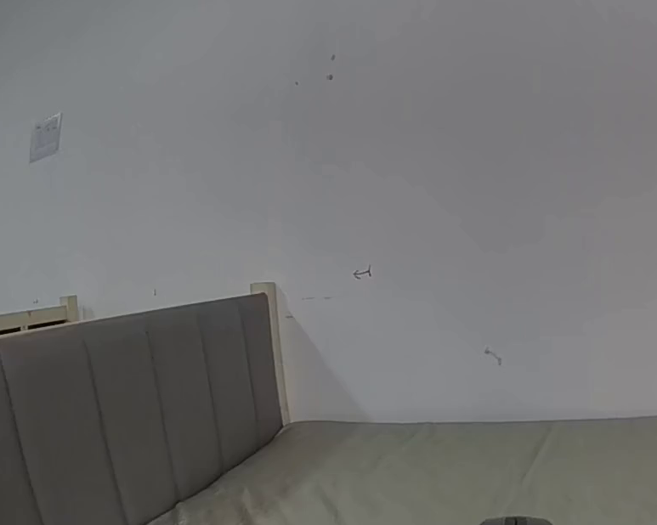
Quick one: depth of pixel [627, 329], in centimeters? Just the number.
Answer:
99.2
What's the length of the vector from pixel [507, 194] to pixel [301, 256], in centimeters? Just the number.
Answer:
57.3
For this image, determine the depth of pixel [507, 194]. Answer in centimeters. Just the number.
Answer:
111.3
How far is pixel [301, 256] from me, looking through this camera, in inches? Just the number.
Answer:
52.8
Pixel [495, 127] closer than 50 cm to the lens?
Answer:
No
